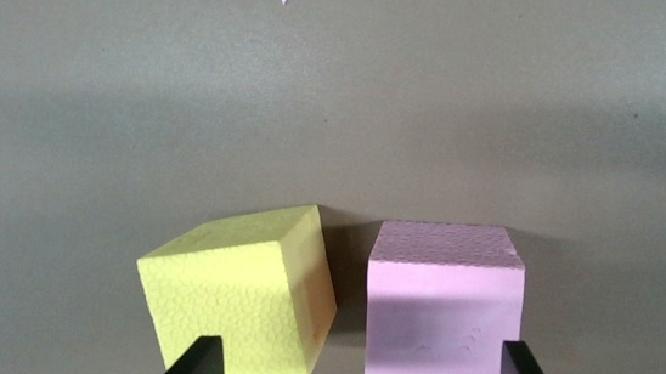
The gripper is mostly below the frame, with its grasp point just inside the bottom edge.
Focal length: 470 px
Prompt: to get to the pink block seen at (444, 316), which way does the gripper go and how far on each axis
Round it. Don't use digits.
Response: three centimetres right; one centimetre up; two centimetres forward

